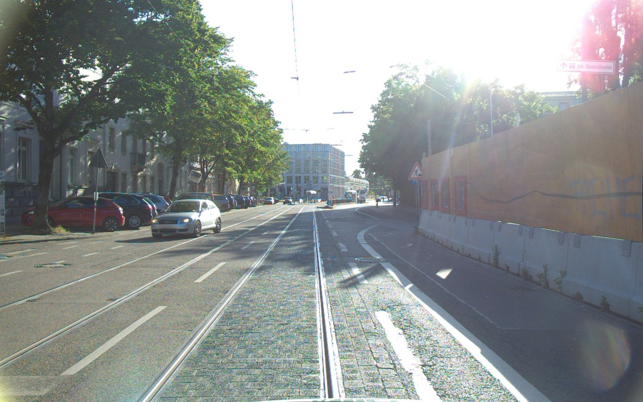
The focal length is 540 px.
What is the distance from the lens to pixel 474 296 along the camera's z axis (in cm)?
833

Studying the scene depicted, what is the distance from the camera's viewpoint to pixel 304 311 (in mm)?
7055

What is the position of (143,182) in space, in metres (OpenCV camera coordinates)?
(-16.21, -1.30, 47.92)

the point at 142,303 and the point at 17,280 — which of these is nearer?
the point at 142,303

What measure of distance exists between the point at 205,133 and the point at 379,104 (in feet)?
67.8

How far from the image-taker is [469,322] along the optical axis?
21.9 ft

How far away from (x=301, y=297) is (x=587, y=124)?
5.16 metres

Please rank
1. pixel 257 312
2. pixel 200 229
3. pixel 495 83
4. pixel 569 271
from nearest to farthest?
pixel 257 312 → pixel 569 271 → pixel 200 229 → pixel 495 83

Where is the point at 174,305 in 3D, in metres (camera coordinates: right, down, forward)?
(-2.09, 1.41, 7.42)

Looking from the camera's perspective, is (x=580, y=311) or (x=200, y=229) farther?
(x=200, y=229)

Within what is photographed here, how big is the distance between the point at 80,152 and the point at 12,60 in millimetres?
19985

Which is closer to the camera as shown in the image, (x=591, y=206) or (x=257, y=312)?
(x=257, y=312)

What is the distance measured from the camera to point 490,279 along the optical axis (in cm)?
1017

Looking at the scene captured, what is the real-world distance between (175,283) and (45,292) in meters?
1.99

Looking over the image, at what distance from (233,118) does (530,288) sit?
3396 cm

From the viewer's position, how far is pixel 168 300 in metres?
7.89

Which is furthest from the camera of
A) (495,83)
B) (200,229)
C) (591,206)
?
(495,83)

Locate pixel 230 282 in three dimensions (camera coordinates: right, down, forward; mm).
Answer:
(-1701, 1432, 9573)

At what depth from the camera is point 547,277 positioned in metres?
10.0

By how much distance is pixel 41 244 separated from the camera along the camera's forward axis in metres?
17.2

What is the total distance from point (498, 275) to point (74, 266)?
8.87m

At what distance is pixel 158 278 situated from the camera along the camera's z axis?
10.0m

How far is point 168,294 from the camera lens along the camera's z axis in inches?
322
